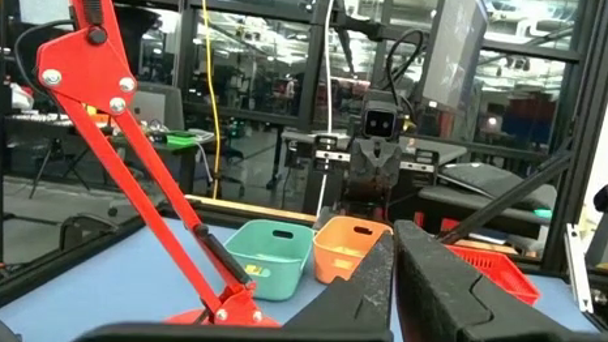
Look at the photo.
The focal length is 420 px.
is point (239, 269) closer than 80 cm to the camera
yes
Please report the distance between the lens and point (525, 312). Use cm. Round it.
It's roughly 6 cm from the lens.
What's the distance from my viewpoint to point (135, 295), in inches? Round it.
Somewhere near 20 in.
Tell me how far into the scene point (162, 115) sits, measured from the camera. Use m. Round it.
Roughly 2.44 m.
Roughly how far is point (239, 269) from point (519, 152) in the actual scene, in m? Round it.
Somewhere around 3.08 m.
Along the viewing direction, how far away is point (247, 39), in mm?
Point (247, 39) sits about 3350 mm away.
